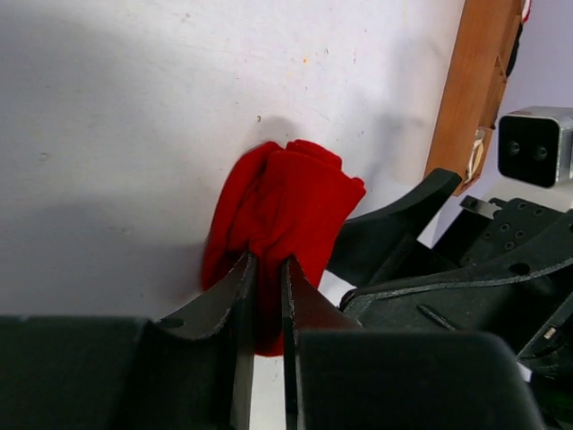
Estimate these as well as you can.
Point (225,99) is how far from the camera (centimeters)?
Around 13.6 centimeters.

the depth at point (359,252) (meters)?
I'd say 0.225 meters.

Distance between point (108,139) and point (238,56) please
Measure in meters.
Estimated: 0.062 meters.

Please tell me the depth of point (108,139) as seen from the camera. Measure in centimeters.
Roughly 10.2 centimeters.

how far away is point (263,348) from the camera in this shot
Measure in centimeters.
13.9 centimeters.

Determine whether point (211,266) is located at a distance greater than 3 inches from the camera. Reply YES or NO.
YES

